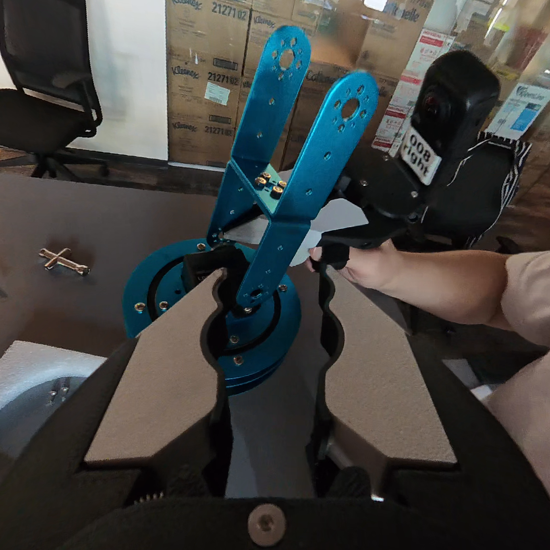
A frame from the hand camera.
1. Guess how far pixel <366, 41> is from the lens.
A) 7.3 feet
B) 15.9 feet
A) 7.3 feet
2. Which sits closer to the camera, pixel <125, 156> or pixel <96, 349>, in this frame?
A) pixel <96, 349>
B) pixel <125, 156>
A) pixel <96, 349>
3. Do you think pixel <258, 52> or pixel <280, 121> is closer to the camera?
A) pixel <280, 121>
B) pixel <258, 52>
A) pixel <280, 121>
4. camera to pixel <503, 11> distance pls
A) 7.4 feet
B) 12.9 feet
A) 7.4 feet
